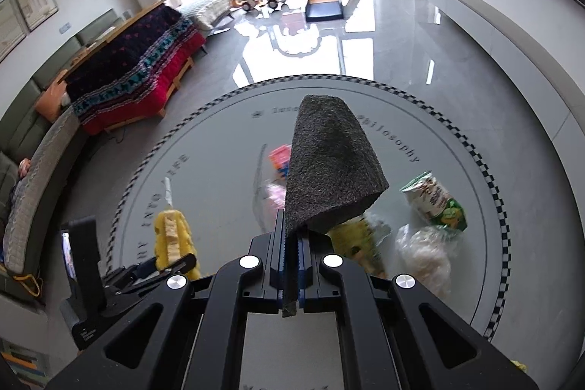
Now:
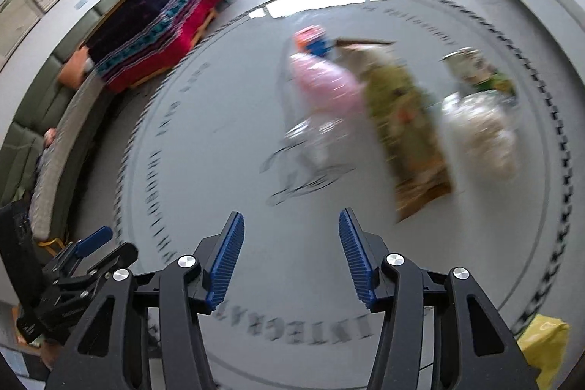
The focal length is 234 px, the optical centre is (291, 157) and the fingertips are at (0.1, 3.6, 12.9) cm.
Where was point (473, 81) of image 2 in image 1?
[427, 215]
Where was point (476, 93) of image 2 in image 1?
[426, 228]
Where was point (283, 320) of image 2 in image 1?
out of view
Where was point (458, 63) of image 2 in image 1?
[415, 198]
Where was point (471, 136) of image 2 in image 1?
[413, 270]
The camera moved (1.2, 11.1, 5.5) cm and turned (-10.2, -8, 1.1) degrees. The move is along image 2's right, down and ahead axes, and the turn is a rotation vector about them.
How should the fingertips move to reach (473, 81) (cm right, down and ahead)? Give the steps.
Match in image 1: (427, 215)
Lens distortion: too large to triangulate
Depth ≈ 19.1 cm
Right of the camera ≈ 20.4 cm
Down from the camera ≈ -8.6 cm
From the fingertips = (right, down, depth) - fingertips = (20.4, -8.6, 19.1) - (0.1, 3.6, 12.9) = (20.3, -12.2, 6.2) cm
Between the fingers? no
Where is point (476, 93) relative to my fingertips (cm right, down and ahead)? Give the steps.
Match in image 1: (426, 228)
Lens distortion: too large to triangulate
Depth ≈ 18.5 cm
Right of the camera ≈ 19.8 cm
Down from the camera ≈ -6.9 cm
From the fingertips = (right, down, depth) - fingertips = (19.8, -6.9, 18.5) - (0.1, 3.6, 12.9) = (19.7, -10.5, 5.6) cm
Between the fingers? no
